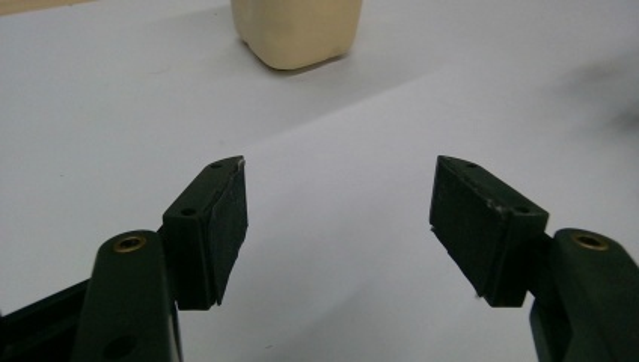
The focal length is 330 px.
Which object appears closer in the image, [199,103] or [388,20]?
[199,103]

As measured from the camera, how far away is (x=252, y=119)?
0.219 meters

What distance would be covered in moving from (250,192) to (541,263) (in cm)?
14.2

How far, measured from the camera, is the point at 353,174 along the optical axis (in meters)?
0.197

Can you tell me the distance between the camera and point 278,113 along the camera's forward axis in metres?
0.224

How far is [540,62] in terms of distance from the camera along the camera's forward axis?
0.986 feet

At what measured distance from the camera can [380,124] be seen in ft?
0.745

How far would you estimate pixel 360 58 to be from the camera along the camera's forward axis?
0.278 m

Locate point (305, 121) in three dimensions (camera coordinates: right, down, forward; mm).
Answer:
(-9, -40, 222)

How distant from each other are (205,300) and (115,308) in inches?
0.92

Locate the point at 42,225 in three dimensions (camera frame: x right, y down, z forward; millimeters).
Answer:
(-135, 22, 158)

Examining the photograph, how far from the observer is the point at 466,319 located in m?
0.149

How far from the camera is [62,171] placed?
0.587ft

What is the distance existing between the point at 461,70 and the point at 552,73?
8.6 cm

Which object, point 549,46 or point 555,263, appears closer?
point 555,263

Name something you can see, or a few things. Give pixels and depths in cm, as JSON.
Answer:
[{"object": "cup", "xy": [296, 29], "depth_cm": 22.1}]

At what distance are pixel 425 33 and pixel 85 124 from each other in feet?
0.964
